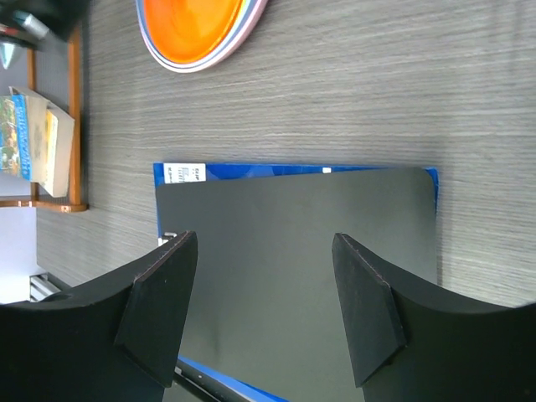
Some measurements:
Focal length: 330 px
**For the next grasp on the black clipboard @ 293,285, shift left or shift right?**
In this image, the black clipboard @ 293,285 sits on the gripper's right.

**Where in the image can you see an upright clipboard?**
The camera can't see the upright clipboard from here.

